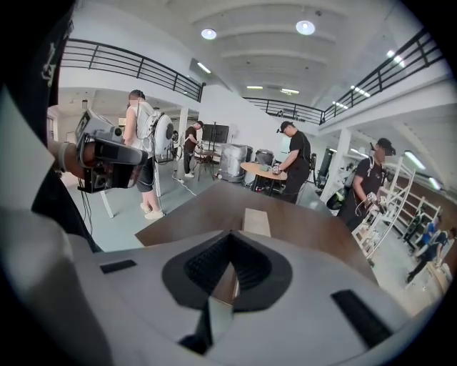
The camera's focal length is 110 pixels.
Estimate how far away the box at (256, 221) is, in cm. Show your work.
True size ≈ 12.3 cm
Edges: (243, 219), (269, 224)
Size in the image = √((269 − 243)² + (224 − 219)²) = 26 px
Depth = focal length × true size / size in the image = 110 × 12.3 / 26 = 52.0 cm
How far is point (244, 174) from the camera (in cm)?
306.8
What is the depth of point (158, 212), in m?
1.502
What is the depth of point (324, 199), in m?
2.611
